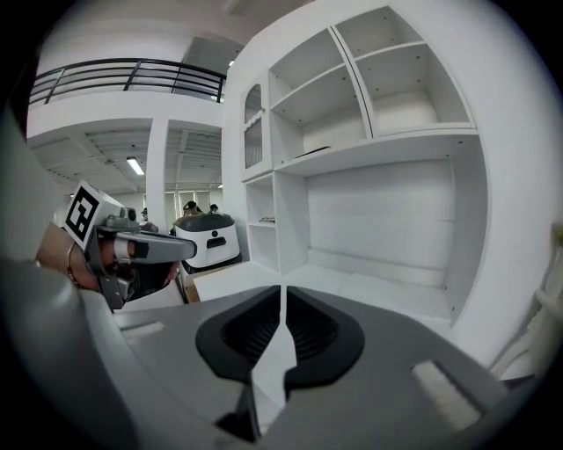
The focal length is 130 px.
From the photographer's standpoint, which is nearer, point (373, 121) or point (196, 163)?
point (373, 121)

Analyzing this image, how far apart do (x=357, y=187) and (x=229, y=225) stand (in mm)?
1041

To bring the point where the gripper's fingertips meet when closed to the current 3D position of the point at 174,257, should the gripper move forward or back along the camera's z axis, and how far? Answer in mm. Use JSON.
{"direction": "forward", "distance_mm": 32}

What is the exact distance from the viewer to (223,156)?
1.65 meters

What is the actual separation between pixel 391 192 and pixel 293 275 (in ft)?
1.92

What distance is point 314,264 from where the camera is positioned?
75.0 cm

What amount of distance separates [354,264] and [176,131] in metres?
3.02

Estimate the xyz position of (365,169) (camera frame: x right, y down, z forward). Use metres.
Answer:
(0.361, -0.232, 0.516)

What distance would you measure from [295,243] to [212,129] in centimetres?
212.6

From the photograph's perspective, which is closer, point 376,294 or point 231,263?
point 376,294

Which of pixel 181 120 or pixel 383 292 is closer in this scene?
pixel 383 292

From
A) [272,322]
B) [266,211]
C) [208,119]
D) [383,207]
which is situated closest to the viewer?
[272,322]

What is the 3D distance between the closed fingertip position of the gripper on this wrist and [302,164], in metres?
0.49

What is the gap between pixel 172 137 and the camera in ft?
5.85

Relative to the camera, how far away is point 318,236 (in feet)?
2.44

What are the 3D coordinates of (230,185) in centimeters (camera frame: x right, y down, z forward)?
(-67.2, -43.6, 154.3)

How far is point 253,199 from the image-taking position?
0.81 m

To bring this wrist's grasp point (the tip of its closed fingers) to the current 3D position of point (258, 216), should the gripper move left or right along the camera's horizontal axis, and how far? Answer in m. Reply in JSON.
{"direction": "left", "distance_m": 0.162}

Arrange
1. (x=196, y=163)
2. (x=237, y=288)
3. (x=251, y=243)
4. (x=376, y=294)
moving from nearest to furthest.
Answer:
(x=376, y=294) < (x=237, y=288) < (x=251, y=243) < (x=196, y=163)

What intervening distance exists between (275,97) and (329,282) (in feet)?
3.13

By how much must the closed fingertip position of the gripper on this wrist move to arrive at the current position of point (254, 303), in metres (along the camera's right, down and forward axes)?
(-0.012, 0.001, -0.029)

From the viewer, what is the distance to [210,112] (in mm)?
1488

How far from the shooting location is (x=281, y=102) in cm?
48.6

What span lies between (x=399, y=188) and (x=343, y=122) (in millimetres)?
406

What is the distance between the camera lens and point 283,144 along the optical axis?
23.84 inches

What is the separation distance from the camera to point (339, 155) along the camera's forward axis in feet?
1.29

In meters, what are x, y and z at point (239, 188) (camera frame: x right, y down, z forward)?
(-0.475, -0.346, 1.347)
